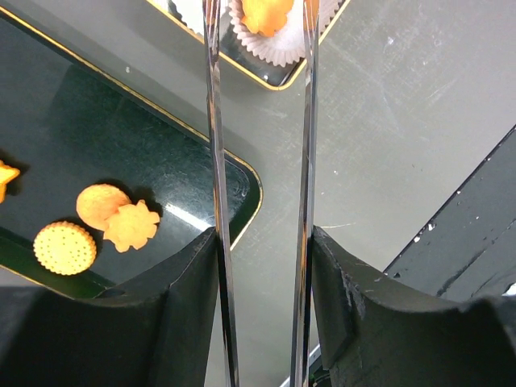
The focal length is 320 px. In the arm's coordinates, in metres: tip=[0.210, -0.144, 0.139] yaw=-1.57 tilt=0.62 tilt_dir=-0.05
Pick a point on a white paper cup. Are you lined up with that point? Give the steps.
White paper cup: at (278, 44)
Going straight down, the gripper lands at: (261, 187)
Error right in the image ≈ 0.013 m
Error up in the image ≈ 0.103 m
Image right, in the arm's axes = (cos(yaw), sin(yaw)) = (cos(-1.57), sin(-1.57)) = (0.001, -1.000)
Image up, in the arm's axes = (-sin(yaw), cos(yaw)) = (1.000, 0.001)
Move = error right * image right + error up * image up = 0.013 * (0.001, -1.000) + 0.103 * (1.000, 0.001) = (0.103, -0.013) m
Target = tip + move = (0.210, -0.144) + (0.103, -0.013) = (0.313, -0.157) m
Distance to move = sqrt(0.103^2 + (-0.013)^2) = 0.104 m
Lined up (within 0.02 m)? 0.104 >= 0.02, so no
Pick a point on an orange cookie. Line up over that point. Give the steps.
Orange cookie: at (266, 12)
Going straight down, the gripper lands at: (261, 187)
Error right in the image ≈ 0.005 m
Error up in the image ≈ 0.121 m
Image right, in the arm's axes = (cos(yaw), sin(yaw)) = (cos(-1.57), sin(-1.57)) = (0.001, -1.000)
Image up, in the arm's axes = (-sin(yaw), cos(yaw)) = (1.000, 0.001)
Move = error right * image right + error up * image up = 0.005 * (0.001, -1.000) + 0.121 * (1.000, 0.001) = (0.121, -0.005) m
Target = tip + move = (0.210, -0.144) + (0.121, -0.005) = (0.331, -0.149) m
Distance to move = sqrt(0.121^2 + (-0.005)^2) = 0.121 m
Lined up to begin with (within 0.02 m)? 0.121 >= 0.02, so no
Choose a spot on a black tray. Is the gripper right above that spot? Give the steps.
Black tray: at (162, 137)
Going straight down, the gripper lands at: (261, 187)
Error right in the image ≈ -0.078 m
Error up in the image ≈ 0.038 m
Image right, in the arm's axes = (cos(yaw), sin(yaw)) = (cos(-1.57), sin(-1.57)) = (0.001, -1.000)
Image up, in the arm's axes = (-sin(yaw), cos(yaw)) = (1.000, 0.001)
Move = error right * image right + error up * image up = -0.078 * (0.001, -1.000) + 0.038 * (1.000, 0.001) = (0.038, 0.078) m
Target = tip + move = (0.210, -0.144) + (0.038, 0.078) = (0.248, -0.066) m
Distance to move = sqrt(0.038^2 + 0.078^2) = 0.087 m
Lined up (within 0.02 m)? 0.087 >= 0.02, so no
